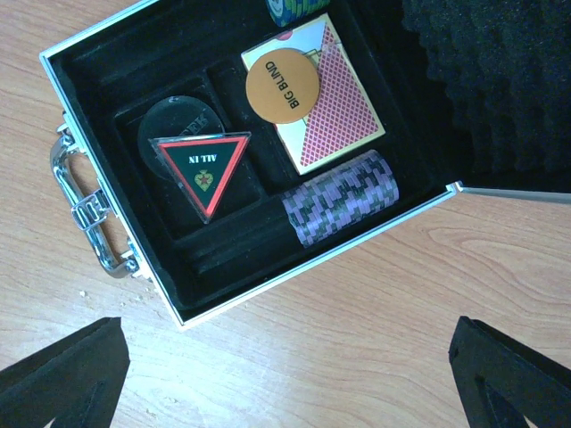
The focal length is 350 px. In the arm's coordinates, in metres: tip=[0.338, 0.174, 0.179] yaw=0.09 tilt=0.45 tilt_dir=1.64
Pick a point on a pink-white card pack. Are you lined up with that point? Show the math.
Pink-white card pack: at (343, 120)
Going straight down, the gripper lands at: (288, 264)
Gap right in the picture ≈ 0.036 m
Gap up in the picture ≈ 0.096 m
Picture right, in the arm's axes = (cos(yaw), sin(yaw)) = (cos(0.09), sin(0.09)) = (0.996, 0.090)
Picture up, in the arm's axes = (-sin(yaw), cos(yaw)) = (-0.090, 0.996)
Move = gap right * picture right + gap up * picture up = 0.036 * (0.996, 0.090) + 0.096 * (-0.090, 0.996) = (0.027, 0.099) m
Goal = tip + move = (0.338, 0.174) + (0.027, 0.099) = (0.365, 0.273) m
Distance to move = sqrt(0.027^2 + 0.099^2) = 0.103 m
Lined up (within 0.02 m)? 0.103 >= 0.02, so no
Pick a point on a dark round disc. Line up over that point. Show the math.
Dark round disc: at (175, 116)
Going straight down, the gripper lands at: (288, 264)
Gap right in the picture ≈ -0.081 m
Gap up in the picture ≈ 0.102 m
Picture right, in the arm's axes = (cos(yaw), sin(yaw)) = (cos(0.09), sin(0.09)) = (0.996, 0.090)
Picture up, in the arm's axes = (-sin(yaw), cos(yaw)) = (-0.090, 0.996)
Move = gap right * picture right + gap up * picture up = -0.081 * (0.996, 0.090) + 0.102 * (-0.090, 0.996) = (-0.090, 0.094) m
Goal = tip + move = (0.338, 0.174) + (-0.090, 0.094) = (0.248, 0.268) m
Distance to move = sqrt((-0.090)^2 + 0.094^2) = 0.130 m
Already lined up (within 0.02 m)? 0.130 >= 0.02, so no
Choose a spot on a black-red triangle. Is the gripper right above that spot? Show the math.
Black-red triangle: at (202, 164)
Going straight down, the gripper lands at: (288, 264)
Gap right in the picture ≈ -0.060 m
Gap up in the picture ≈ 0.068 m
Picture right, in the arm's axes = (cos(yaw), sin(yaw)) = (cos(0.09), sin(0.09)) = (0.996, 0.090)
Picture up, in the arm's axes = (-sin(yaw), cos(yaw)) = (-0.090, 0.996)
Move = gap right * picture right + gap up * picture up = -0.060 * (0.996, 0.090) + 0.068 * (-0.090, 0.996) = (-0.066, 0.062) m
Goal = tip + move = (0.338, 0.174) + (-0.066, 0.062) = (0.272, 0.236) m
Distance to move = sqrt((-0.066)^2 + 0.062^2) = 0.091 m
Lined up (within 0.02 m)? 0.091 >= 0.02, so no
